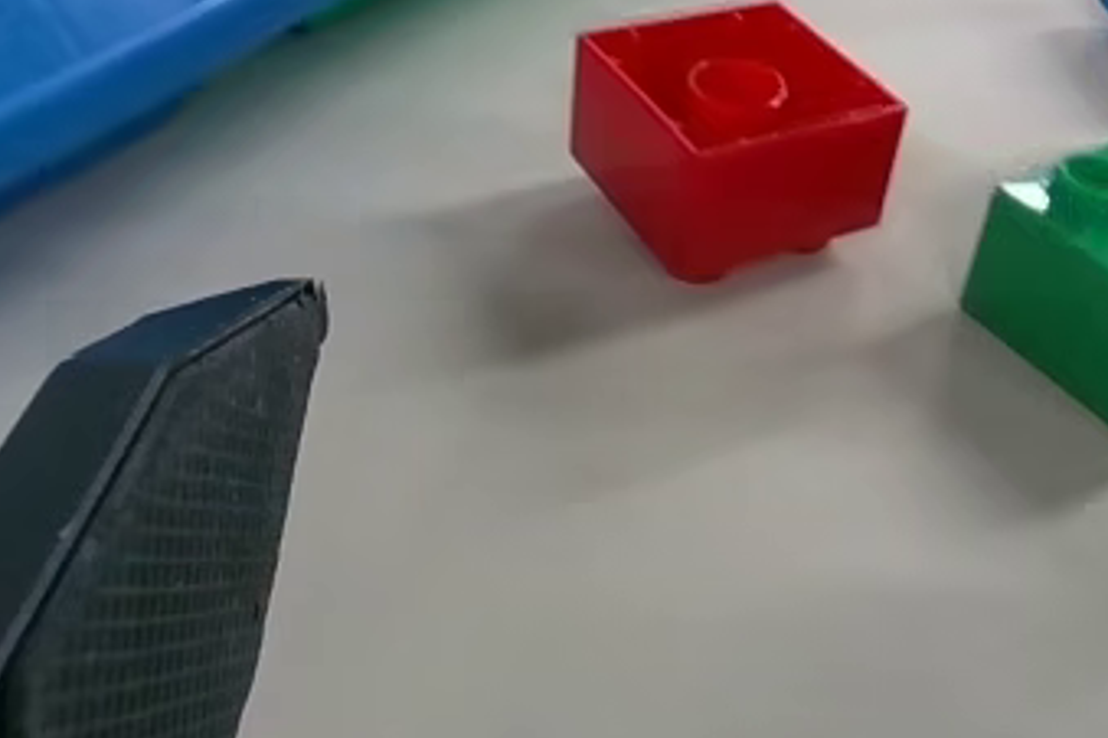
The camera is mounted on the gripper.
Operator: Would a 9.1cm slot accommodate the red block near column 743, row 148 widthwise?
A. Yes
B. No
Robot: A.
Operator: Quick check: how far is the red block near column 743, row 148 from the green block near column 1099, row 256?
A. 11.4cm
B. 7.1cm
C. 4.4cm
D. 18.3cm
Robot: C.
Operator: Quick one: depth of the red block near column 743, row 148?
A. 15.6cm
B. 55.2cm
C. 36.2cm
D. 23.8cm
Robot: A.
